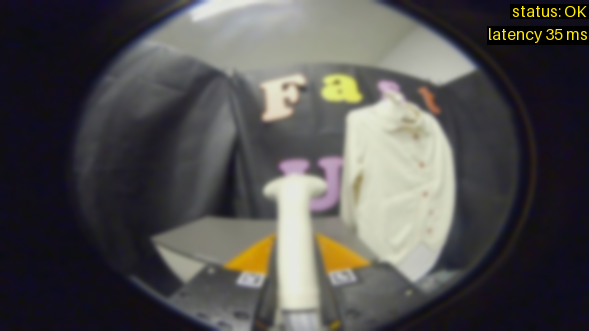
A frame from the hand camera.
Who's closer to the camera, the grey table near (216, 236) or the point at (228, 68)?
the grey table near (216, 236)
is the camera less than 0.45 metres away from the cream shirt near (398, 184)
yep
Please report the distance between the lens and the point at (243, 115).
about 0.737 metres
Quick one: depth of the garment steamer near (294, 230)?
about 0.126 metres
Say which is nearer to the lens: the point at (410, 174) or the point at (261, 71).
the point at (410, 174)
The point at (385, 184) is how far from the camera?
about 0.336 metres
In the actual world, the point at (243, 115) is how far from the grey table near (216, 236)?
about 0.697 metres
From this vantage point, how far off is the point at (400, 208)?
about 0.323 metres
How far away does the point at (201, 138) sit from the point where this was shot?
about 0.556 metres
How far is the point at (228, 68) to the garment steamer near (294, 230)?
about 1.137 metres
